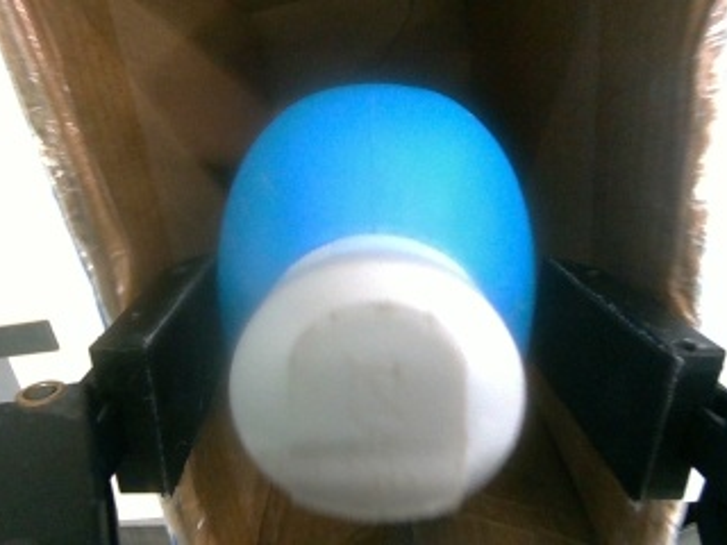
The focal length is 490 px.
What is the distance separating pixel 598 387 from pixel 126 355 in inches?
2.79

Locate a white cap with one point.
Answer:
(378,341)

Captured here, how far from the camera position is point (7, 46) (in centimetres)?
6.6

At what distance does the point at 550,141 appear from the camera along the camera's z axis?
0.402ft

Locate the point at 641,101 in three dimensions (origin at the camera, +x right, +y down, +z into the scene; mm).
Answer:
(46, -28, 84)

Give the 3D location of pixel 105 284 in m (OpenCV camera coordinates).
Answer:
(-0.038, 0.002, 0.071)

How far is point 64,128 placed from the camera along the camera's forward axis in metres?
0.07

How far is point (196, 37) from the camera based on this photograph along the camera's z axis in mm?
132

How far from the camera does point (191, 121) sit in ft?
0.40

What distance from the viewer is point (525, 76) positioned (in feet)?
0.46

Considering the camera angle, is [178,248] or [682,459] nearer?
[682,459]

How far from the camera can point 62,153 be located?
73mm

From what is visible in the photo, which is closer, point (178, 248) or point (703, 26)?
point (703, 26)

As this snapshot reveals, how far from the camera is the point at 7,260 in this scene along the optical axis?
0.28 m

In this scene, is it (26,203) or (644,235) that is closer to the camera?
(644,235)

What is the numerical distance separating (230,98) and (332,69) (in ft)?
0.24

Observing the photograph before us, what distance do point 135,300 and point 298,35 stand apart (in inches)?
6.80

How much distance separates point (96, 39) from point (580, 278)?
9.3cm
